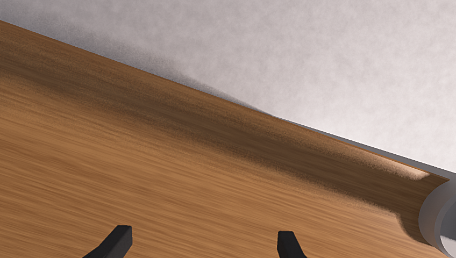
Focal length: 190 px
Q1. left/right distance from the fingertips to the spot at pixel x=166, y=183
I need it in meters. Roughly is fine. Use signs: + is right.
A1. -0.06

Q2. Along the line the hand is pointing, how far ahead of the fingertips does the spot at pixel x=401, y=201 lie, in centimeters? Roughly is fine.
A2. 12

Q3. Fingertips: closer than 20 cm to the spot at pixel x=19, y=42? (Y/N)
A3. N

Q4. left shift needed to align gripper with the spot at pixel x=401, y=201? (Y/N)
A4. N

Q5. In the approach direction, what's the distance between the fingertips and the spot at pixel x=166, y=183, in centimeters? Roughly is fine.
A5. 12

